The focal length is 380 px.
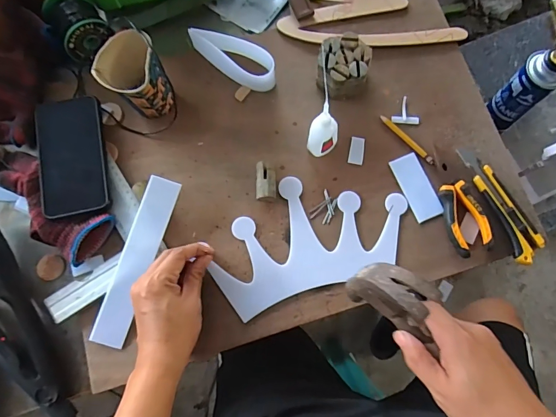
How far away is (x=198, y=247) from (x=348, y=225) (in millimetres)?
191

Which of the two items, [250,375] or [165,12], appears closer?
[250,375]

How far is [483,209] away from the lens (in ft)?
1.59

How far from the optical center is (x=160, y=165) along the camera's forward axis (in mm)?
534

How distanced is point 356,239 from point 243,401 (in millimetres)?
249

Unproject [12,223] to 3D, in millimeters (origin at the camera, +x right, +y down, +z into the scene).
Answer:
(-352, 19, 546)

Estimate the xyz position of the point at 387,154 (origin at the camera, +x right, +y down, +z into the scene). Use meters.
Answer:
(0.153, -0.076, 0.521)

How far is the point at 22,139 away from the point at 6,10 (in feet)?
0.57

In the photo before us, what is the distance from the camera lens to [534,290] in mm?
1167

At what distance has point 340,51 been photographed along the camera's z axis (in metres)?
0.51

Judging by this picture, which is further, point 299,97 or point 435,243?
point 299,97

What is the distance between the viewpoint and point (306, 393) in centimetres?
50.4

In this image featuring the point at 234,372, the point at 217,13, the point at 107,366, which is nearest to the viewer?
the point at 107,366

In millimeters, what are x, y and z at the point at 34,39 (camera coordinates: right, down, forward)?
(-329, -231, 555)

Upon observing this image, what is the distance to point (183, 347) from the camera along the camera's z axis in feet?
1.36

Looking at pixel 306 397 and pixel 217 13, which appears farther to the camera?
pixel 217 13

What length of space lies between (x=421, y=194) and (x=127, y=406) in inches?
16.26

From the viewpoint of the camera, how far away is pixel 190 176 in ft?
1.74

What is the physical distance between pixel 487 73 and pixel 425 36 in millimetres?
288

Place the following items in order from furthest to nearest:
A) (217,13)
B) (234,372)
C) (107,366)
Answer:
(217,13)
(234,372)
(107,366)

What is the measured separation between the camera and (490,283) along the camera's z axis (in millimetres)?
1191

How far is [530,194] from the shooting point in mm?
676

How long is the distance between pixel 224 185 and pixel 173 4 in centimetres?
30.6
